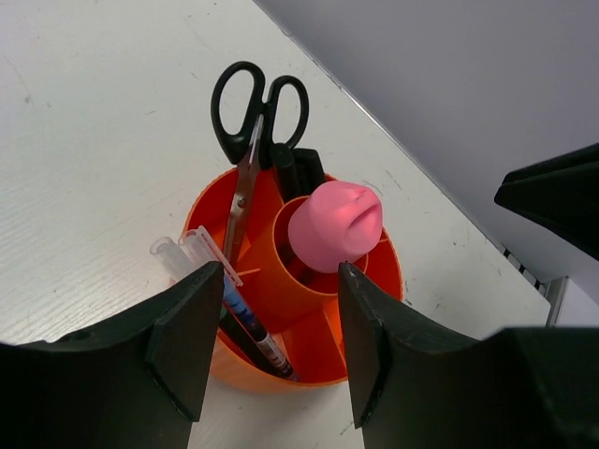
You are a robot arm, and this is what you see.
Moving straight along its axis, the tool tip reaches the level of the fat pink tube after 0.028 m.
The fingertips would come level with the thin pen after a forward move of 0.008 m.
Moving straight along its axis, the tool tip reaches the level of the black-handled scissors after 0.123 m.
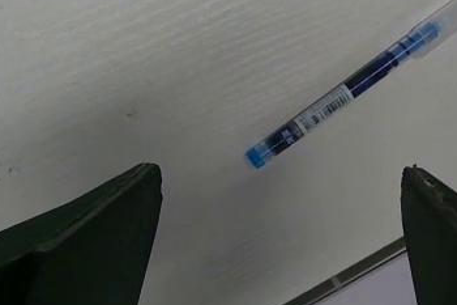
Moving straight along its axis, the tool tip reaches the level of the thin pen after 0.092 m.
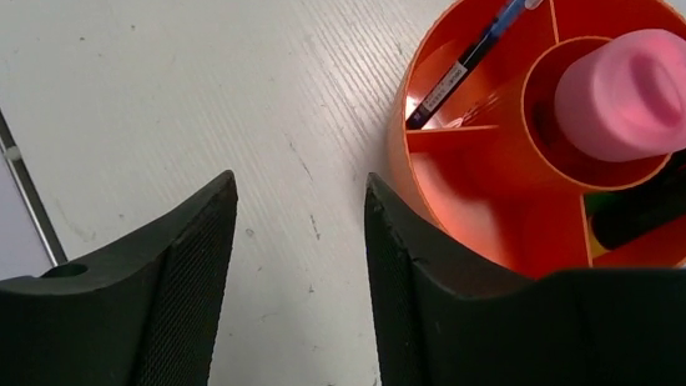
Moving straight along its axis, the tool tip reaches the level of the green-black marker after 0.026 m.
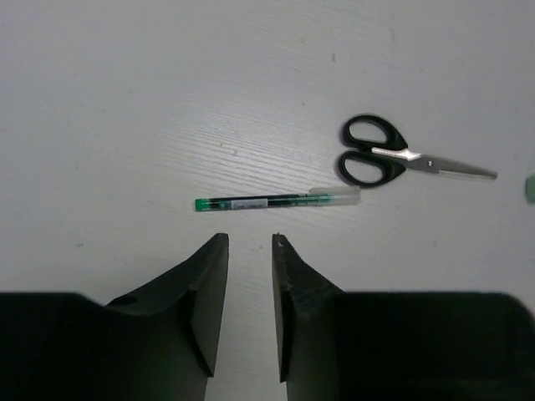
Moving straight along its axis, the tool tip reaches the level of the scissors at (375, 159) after 0.132 m.
